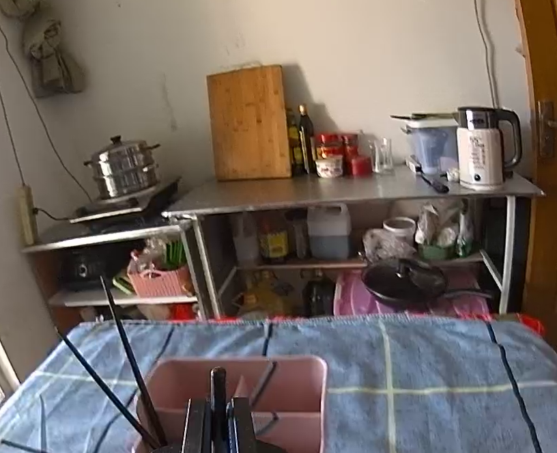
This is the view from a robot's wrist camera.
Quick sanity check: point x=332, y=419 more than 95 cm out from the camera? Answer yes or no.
No
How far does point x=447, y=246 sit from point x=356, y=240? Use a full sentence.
In the real scene, point x=356, y=240 and point x=447, y=246 are separated by 36 cm, point to point.
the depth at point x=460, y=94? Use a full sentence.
Measured from the camera, point x=460, y=94 is 149 cm away.
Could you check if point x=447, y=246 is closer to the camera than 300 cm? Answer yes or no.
Yes
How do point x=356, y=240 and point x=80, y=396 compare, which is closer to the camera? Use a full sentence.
Between point x=356, y=240 and point x=80, y=396, the one more in the foreground is point x=80, y=396.
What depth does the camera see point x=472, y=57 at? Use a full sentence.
The z-distance from the camera to point x=472, y=57 is 144 cm.
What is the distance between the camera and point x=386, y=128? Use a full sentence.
Looking through the camera, point x=386, y=128 is about 159 cm away.
